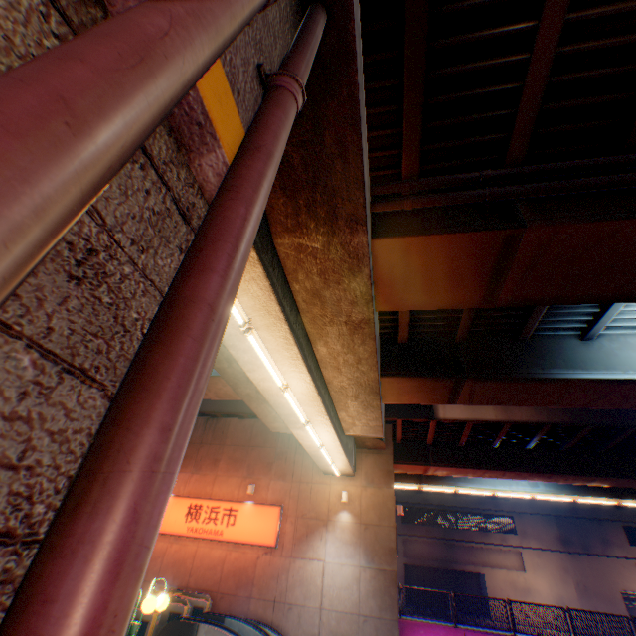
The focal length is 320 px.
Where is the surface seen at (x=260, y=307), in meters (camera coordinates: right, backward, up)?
(-0.93, -5.20, 0.17)

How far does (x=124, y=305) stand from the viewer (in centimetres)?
107

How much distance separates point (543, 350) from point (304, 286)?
809cm

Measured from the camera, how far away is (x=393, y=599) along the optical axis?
1247cm

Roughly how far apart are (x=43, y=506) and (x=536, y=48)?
22.2ft

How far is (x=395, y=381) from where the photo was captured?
33.0ft

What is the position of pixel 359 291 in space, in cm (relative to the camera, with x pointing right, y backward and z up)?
(72, -558, 46)

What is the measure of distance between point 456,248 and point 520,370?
18.5 feet

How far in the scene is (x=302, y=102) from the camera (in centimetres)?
204

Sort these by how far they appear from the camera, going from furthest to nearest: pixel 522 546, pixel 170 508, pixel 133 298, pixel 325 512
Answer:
pixel 522 546
pixel 170 508
pixel 325 512
pixel 133 298

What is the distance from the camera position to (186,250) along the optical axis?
4.64 ft

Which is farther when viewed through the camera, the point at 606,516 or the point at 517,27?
the point at 606,516

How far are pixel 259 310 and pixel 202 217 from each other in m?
3.76

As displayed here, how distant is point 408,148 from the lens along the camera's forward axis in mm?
5625

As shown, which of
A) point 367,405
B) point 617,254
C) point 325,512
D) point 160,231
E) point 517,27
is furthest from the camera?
point 325,512

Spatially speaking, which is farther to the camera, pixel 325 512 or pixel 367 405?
pixel 325 512

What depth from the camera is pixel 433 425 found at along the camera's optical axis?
17.0 m

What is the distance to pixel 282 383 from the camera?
7449mm

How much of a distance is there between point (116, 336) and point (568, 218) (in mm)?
6445

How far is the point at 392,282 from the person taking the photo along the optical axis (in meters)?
6.52

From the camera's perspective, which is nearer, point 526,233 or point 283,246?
point 283,246

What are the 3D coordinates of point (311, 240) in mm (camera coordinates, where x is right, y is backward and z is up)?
(-97, -4777, 1157)

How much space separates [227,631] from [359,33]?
14436 millimetres
